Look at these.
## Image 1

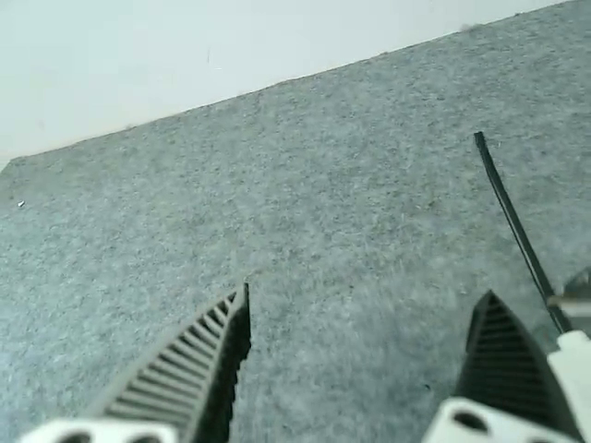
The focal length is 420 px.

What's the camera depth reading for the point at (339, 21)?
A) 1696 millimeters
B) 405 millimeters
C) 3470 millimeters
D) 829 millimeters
B) 405 millimeters
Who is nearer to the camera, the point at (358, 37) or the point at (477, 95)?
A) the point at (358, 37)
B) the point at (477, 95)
B) the point at (477, 95)
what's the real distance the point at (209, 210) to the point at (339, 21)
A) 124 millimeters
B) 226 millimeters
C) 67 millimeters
B) 226 millimeters
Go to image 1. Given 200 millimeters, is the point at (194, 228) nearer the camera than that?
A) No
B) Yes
A) No
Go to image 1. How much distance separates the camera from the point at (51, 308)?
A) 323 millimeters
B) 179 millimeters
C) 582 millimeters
A) 323 millimeters
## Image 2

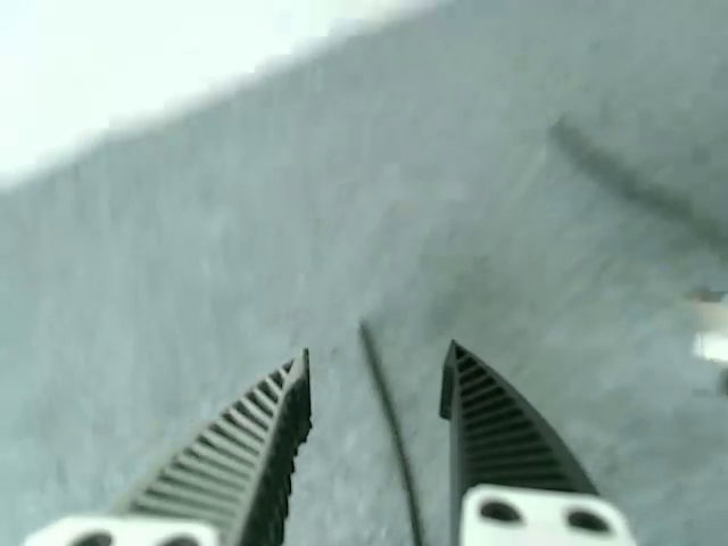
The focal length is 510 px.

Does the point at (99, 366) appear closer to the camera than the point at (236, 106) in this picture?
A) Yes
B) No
A) Yes
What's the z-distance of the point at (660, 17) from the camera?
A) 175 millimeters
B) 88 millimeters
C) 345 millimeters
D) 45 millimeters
C) 345 millimeters
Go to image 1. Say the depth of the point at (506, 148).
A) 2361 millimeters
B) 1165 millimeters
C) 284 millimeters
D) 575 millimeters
C) 284 millimeters
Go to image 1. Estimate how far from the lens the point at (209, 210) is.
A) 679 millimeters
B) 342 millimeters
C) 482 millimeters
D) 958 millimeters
B) 342 millimeters
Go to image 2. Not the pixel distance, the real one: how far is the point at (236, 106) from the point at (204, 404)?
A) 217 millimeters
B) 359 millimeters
A) 217 millimeters
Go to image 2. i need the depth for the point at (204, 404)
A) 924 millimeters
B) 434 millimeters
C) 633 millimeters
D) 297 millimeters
D) 297 millimeters
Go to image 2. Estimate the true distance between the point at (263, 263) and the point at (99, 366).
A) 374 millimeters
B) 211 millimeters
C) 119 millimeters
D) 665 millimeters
C) 119 millimeters
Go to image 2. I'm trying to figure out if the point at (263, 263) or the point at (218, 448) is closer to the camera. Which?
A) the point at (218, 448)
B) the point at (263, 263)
A) the point at (218, 448)
